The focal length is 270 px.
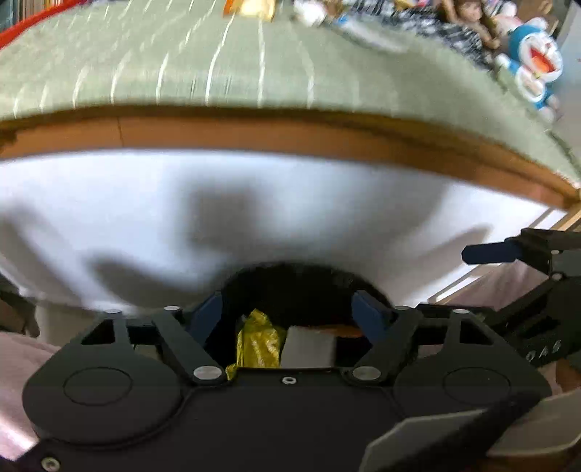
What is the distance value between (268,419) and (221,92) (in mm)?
152

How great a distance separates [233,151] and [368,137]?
4.53 inches

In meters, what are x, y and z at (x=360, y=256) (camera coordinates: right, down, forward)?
(0.111, 0.042, 0.409)

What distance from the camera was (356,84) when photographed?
148 millimetres

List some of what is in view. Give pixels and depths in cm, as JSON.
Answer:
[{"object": "green bedcover", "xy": [254, 65], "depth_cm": 13.4}]

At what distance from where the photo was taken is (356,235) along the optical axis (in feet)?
1.186

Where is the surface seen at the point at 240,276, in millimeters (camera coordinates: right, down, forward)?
(-63, 62, 348)

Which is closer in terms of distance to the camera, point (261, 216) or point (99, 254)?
point (261, 216)

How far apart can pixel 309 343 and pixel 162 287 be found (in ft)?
0.909

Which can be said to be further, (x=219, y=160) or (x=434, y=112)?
(x=219, y=160)

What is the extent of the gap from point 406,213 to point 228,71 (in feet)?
0.915

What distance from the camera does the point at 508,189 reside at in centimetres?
27.1

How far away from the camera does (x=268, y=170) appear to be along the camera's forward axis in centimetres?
25.3

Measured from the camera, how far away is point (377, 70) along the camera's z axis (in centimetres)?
16.1

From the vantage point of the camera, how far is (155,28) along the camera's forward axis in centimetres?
15.2

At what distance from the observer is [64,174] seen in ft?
0.707

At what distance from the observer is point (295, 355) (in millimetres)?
357

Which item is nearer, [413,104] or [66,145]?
[413,104]
